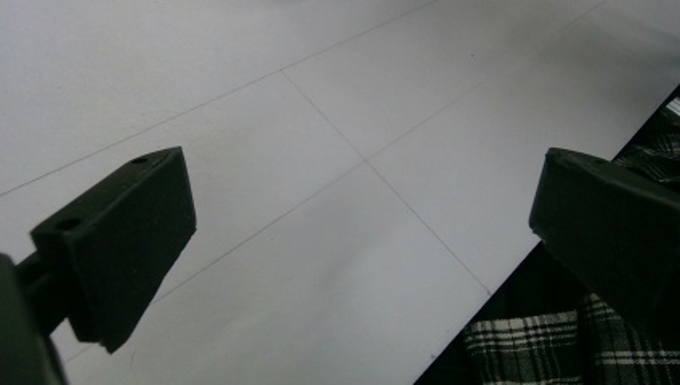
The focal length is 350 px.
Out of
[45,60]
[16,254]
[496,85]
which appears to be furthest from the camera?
[496,85]

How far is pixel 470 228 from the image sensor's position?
0.215m

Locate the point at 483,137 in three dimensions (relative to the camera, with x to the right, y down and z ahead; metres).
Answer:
(0.104, -0.040, 0.252)

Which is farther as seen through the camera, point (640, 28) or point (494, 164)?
point (640, 28)

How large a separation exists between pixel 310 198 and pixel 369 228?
0.128 feet

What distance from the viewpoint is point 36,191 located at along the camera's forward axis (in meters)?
0.179

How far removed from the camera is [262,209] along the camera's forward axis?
197 mm

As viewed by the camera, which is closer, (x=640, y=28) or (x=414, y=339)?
(x=414, y=339)

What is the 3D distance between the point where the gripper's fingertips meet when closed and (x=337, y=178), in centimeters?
10.7

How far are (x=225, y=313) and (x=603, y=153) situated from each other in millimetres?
291

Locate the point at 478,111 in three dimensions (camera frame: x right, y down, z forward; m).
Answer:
(0.105, -0.062, 0.263)

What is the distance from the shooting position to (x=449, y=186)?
0.744 feet

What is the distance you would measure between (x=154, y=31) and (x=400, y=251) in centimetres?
22.7

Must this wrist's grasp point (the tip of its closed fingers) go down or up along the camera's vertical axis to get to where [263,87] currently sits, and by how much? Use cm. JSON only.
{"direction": "up", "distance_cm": 6.8}

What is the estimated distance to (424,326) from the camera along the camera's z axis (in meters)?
0.183

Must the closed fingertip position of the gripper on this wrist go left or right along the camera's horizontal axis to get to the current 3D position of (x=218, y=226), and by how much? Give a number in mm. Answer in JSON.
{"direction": "left", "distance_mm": 70}

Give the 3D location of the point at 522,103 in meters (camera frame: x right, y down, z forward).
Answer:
(0.145, -0.071, 0.276)

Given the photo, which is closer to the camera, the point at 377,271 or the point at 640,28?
the point at 377,271

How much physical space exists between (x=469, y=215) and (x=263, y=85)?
16.1 centimetres

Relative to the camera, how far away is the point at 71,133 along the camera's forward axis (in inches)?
7.79

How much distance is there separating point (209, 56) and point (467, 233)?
0.210m

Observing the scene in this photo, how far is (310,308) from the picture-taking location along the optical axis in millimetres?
177

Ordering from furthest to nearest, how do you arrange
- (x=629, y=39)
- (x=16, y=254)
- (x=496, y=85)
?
1. (x=629, y=39)
2. (x=496, y=85)
3. (x=16, y=254)

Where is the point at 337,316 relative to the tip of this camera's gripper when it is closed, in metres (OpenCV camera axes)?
(-0.006, 0.068, 0.070)

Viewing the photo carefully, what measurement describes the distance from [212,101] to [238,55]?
0.153 feet

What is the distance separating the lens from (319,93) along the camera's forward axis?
9.63 inches

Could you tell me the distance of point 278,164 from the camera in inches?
8.36
